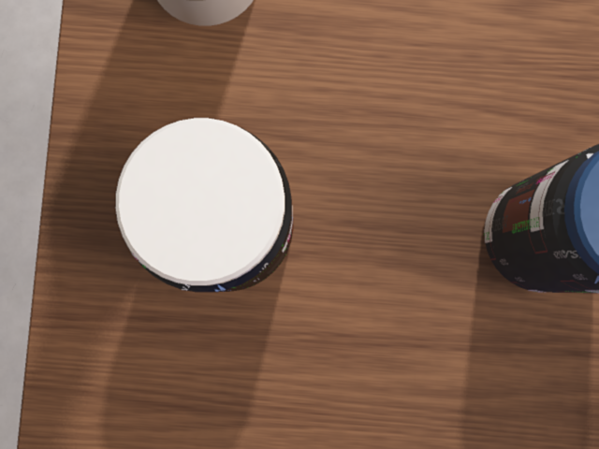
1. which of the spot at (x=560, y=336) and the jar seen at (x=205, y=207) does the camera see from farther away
The spot at (x=560, y=336)
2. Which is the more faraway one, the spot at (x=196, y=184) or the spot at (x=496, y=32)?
The spot at (x=496, y=32)
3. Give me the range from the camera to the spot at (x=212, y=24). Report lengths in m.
Around 0.459 m
